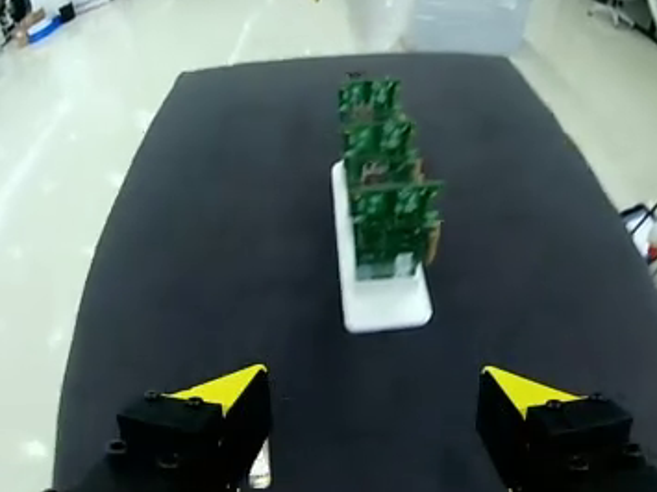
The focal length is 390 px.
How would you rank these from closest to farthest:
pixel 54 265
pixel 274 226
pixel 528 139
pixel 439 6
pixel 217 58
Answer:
pixel 274 226 → pixel 528 139 → pixel 54 265 → pixel 439 6 → pixel 217 58

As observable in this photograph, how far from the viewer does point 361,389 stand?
0.33 m

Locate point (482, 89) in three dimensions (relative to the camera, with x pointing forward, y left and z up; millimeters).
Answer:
(615, -268, 280)

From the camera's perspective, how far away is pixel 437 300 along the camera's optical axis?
0.37 m

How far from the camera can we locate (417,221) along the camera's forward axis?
288 millimetres

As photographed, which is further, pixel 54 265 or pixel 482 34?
pixel 482 34

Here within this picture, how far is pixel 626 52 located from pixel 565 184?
3839mm

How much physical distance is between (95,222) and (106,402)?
1.60 m

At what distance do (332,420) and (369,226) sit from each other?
16.8 cm

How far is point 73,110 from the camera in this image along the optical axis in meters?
2.38

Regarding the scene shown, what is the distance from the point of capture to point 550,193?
17.59 inches

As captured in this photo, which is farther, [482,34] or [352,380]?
[482,34]

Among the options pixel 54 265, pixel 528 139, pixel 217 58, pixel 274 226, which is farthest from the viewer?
pixel 217 58

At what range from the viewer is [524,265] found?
38.5 cm

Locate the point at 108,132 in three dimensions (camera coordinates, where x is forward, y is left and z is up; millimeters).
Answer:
(2098, 1409, 682)

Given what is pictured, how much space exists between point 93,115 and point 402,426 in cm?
281.8

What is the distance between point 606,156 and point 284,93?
6.355 ft

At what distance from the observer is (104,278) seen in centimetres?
41.8

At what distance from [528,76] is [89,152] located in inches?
113.66

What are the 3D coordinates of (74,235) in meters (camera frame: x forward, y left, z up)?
(1.589, 1.229, 0.033)

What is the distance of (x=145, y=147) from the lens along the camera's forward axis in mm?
569

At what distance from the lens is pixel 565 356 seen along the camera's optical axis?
1.036 ft

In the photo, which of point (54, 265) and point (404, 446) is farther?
point (54, 265)
